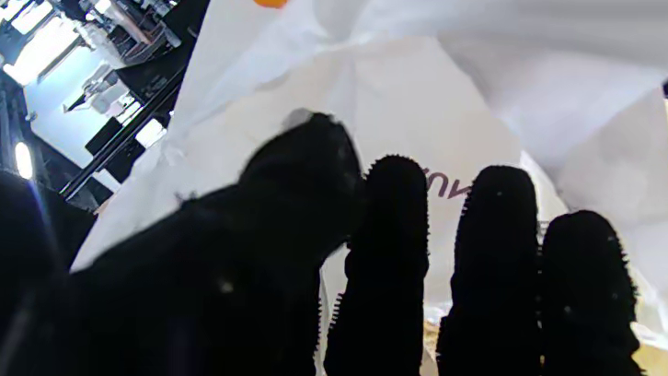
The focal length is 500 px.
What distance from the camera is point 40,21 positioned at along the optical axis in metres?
3.090

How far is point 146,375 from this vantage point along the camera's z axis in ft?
0.201

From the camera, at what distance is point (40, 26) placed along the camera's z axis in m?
3.100

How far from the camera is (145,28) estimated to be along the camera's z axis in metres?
2.594

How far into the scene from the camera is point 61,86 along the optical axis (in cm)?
319.3

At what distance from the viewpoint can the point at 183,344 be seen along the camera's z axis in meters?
0.065
